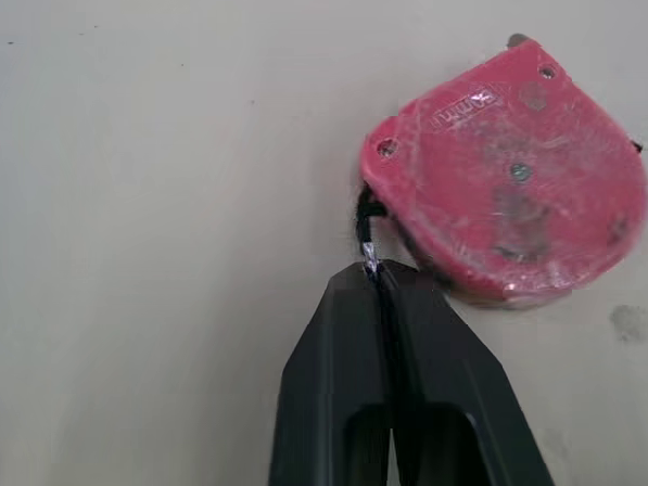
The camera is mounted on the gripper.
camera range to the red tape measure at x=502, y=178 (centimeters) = 10
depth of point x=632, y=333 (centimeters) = 10
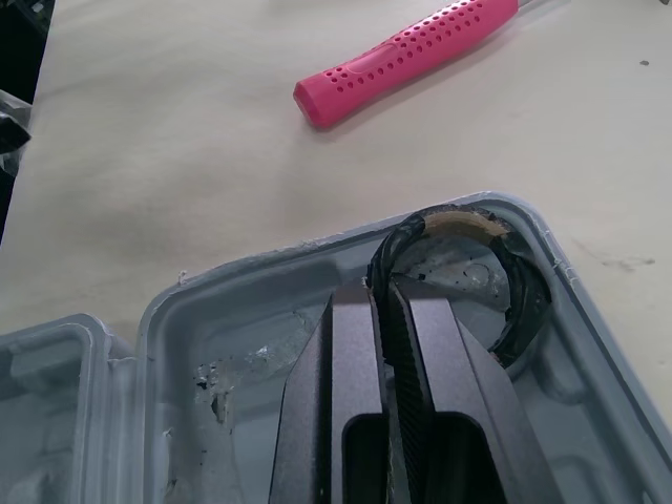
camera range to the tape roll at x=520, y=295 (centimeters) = 10
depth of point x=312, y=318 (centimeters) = 13
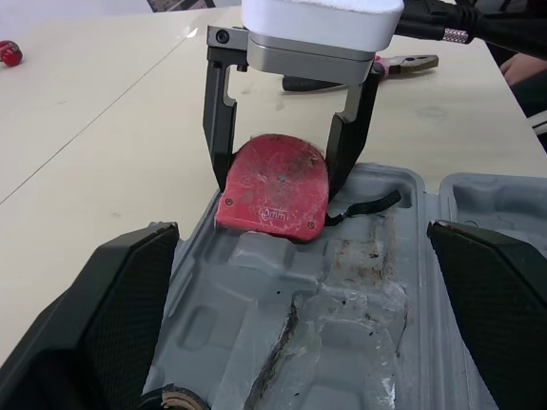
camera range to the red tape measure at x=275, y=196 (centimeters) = 20
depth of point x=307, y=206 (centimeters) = 20
